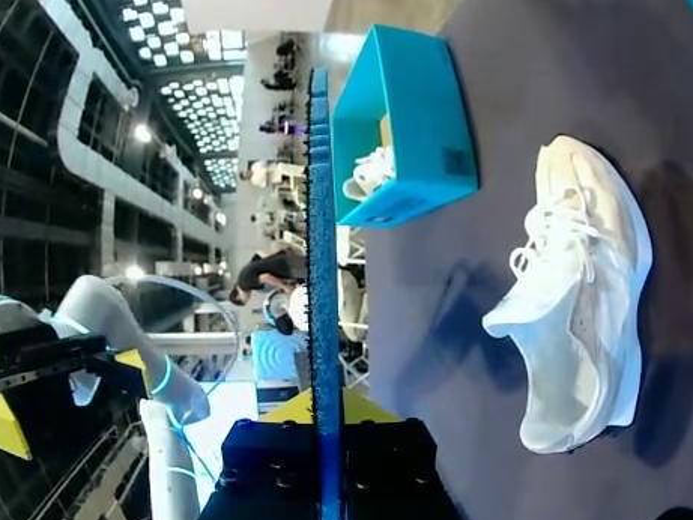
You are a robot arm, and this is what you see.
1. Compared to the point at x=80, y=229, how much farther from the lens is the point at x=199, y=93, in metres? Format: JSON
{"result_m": 1.82}
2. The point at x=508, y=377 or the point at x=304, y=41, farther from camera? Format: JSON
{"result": "point at x=304, y=41"}
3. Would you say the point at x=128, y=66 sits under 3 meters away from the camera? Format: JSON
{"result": false}
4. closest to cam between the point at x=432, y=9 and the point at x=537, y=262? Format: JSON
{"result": "point at x=537, y=262"}
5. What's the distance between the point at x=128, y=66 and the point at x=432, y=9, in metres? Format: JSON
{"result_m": 6.85}
